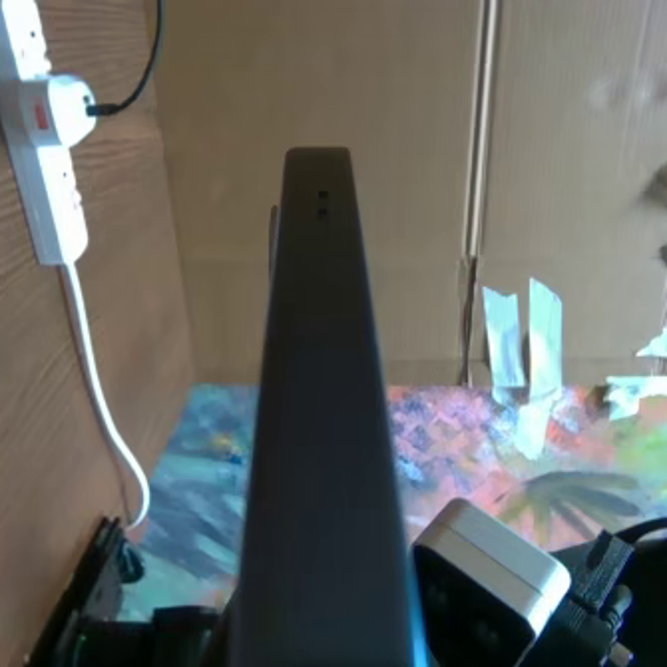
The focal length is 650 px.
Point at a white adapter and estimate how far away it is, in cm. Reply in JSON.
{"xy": [40, 100], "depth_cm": 48.0}
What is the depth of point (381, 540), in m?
0.07
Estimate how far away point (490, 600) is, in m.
0.18
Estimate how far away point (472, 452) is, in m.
1.12
